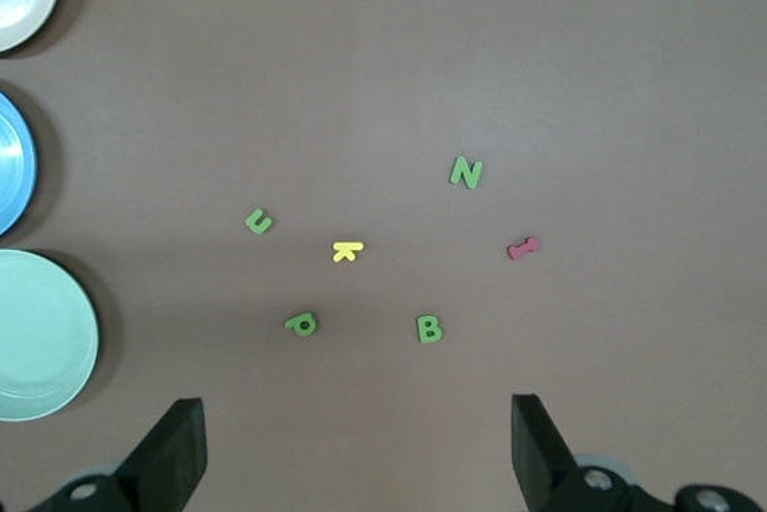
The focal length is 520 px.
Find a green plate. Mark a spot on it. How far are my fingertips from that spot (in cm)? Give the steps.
Where the fingertips would meet: pixel (359, 404), depth ≈ 16.4 cm
Green plate: pixel (28, 319), depth ≈ 59.8 cm
Ahead = object depth - fingertip depth = 59.8 - 16.4 = 43.4 cm
Right of the fingertips ≈ -41.3 cm
Down from the fingertips ≈ 6.2 cm
Straight-line distance = √(ahead² + right² + down²) = √(43.4² + (-41.3)² + 6.2²) = 60.2 cm
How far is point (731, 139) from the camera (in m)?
0.58
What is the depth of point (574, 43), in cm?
57.2
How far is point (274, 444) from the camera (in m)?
0.61
